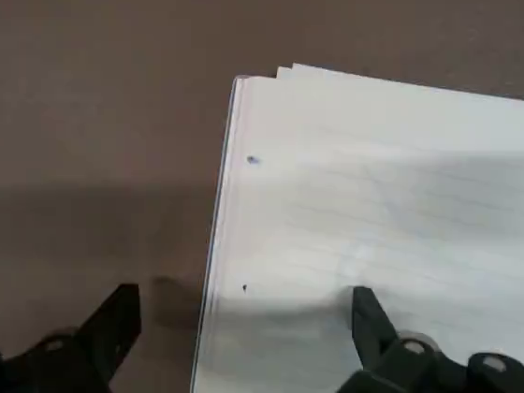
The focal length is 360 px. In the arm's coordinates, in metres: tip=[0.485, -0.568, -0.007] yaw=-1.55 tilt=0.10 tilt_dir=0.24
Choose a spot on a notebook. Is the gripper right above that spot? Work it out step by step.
Notebook: at (418, 194)
Where the gripper would land: (248, 291)
Gap right in the picture ≈ 0.068 m
Gap up in the picture ≈ 0.044 m
Picture right, in the arm's axes = (cos(yaw), sin(yaw)) = (cos(-1.55), sin(-1.55)) = (0.021, -1.000)
Picture up, in the arm's axes = (-sin(yaw), cos(yaw)) = (1.000, 0.021)
Move = gap right × picture right + gap up × picture up = 0.068 × (0.021, -1.000) + 0.044 × (1.000, 0.021) = (0.045, -0.067) m
New position = tip + move = (0.485, -0.568) + (0.045, -0.067) = (0.530, -0.635) m
Distance to move = √(0.045² + (-0.067)²) = 0.081 m
Lined up (within 0.02 m)? 0.081 ≥ 0.02, so no
